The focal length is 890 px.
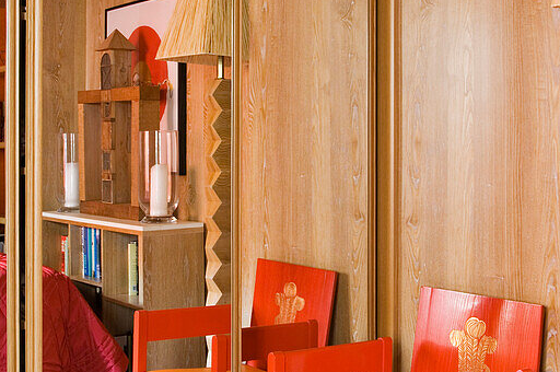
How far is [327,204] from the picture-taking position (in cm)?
292

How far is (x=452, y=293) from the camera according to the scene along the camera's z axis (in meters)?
2.68

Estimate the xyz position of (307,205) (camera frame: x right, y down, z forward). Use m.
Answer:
(0.09, 0.06, 2.86)

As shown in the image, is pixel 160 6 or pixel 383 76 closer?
pixel 160 6

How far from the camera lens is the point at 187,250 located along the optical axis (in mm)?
2464

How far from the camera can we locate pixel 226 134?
2536 mm

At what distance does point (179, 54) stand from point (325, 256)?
2.91ft

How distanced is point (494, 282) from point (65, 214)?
4.06 ft

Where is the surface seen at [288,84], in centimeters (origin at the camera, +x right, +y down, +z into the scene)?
(3, -31, 274)

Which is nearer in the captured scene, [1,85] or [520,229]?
[1,85]

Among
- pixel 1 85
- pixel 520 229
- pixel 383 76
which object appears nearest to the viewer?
pixel 1 85

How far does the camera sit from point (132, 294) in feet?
7.75

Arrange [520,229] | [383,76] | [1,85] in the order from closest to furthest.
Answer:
[1,85] → [520,229] → [383,76]

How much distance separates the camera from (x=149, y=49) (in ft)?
7.75

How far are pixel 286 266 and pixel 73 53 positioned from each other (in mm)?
974

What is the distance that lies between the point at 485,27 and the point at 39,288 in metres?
1.44

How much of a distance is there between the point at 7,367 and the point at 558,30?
5.44 feet

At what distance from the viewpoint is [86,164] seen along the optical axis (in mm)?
2243

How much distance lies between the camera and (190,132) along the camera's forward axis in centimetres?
244

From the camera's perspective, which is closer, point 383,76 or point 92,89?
point 92,89

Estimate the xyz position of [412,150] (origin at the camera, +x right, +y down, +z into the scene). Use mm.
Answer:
(432, -116, 2881)

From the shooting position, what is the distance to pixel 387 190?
3.00 meters

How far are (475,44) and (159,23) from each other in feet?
3.11
